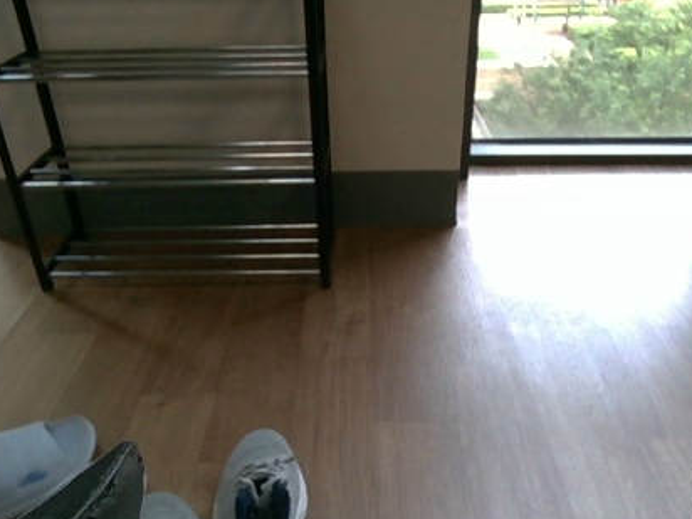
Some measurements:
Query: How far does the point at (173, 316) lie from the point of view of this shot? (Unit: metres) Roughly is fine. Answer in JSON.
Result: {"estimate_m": 1.08}
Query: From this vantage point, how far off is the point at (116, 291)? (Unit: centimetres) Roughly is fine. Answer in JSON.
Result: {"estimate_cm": 115}
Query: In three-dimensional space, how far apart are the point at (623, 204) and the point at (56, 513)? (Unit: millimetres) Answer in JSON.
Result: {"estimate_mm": 1550}
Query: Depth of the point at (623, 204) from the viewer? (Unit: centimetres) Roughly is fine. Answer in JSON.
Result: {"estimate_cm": 148}
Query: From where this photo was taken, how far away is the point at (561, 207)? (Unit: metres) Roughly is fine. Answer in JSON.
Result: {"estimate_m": 1.46}
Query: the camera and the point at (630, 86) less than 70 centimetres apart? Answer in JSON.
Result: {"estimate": false}
